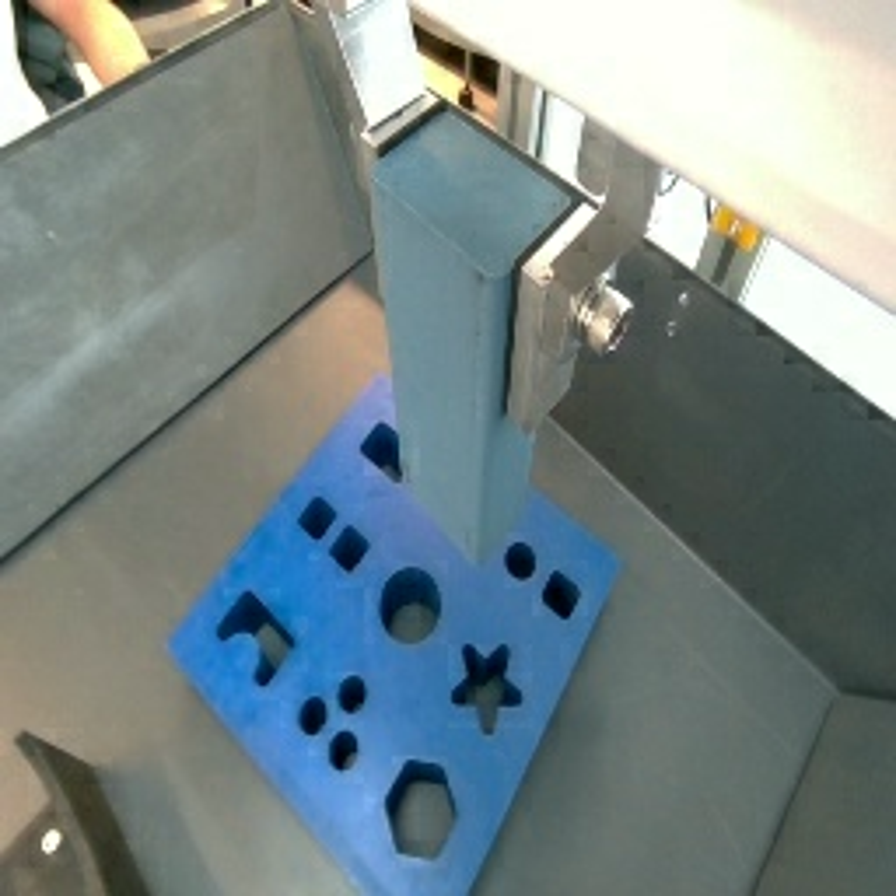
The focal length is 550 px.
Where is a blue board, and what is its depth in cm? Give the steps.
Location: (390, 687)
Edge pixels: (248, 540), (531, 752)
Apparent size = sqrt((531 - 248)^2 + (752 - 540)^2) = 354 px
Actual size: about 22.3 cm
Depth = focal length * actual size / apparent size = 550 * 22.3 / 354 = 34.6 cm
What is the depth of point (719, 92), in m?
0.070
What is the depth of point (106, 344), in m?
0.480
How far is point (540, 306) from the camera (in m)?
0.106
